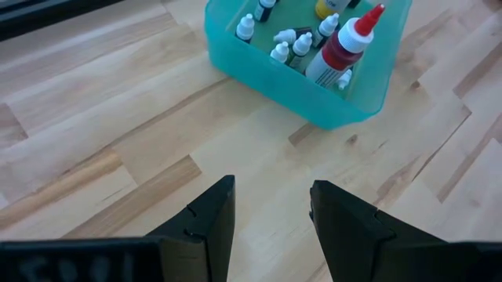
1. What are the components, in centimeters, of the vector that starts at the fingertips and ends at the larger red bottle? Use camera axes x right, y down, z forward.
[7.0, -10.1, 12.0]
